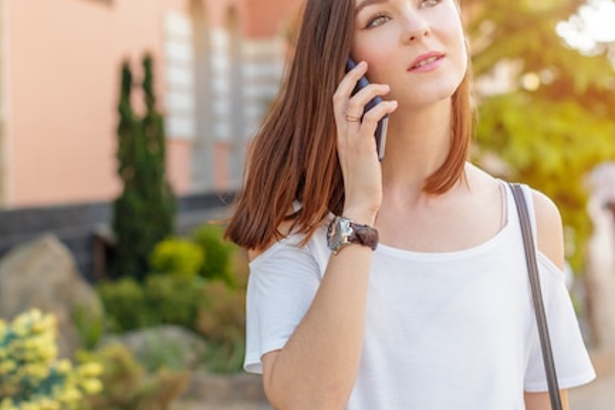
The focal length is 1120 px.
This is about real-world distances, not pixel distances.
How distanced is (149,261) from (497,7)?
4.44 meters

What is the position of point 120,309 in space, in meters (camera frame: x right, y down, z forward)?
(-1.66, 0.93, 9.83)

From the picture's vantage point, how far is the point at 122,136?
37.5 ft

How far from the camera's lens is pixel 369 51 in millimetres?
1969

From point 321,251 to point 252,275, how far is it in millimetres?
134

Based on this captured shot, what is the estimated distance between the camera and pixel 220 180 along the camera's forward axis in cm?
1968

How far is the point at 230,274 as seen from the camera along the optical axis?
38.2ft

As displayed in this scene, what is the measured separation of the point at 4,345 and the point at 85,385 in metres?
0.36

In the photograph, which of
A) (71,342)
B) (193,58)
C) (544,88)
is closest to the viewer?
(71,342)

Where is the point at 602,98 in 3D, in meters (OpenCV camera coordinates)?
(3.08, -1.11, 11.70)

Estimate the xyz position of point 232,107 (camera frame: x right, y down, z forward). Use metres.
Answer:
(-1.43, -1.86, 21.11)

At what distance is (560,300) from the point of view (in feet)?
6.81

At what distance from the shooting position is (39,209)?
1078 cm

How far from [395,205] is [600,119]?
32.8ft

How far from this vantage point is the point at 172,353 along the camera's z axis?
8.55 m

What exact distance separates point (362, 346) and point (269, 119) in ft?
1.54

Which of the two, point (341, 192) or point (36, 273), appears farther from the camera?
point (36, 273)

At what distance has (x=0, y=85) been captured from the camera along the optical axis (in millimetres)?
11846

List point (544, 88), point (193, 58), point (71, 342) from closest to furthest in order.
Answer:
point (71, 342) → point (544, 88) → point (193, 58)

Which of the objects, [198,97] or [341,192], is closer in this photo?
[341,192]

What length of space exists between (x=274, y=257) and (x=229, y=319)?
728 cm

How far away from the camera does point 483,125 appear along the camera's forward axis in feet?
36.5
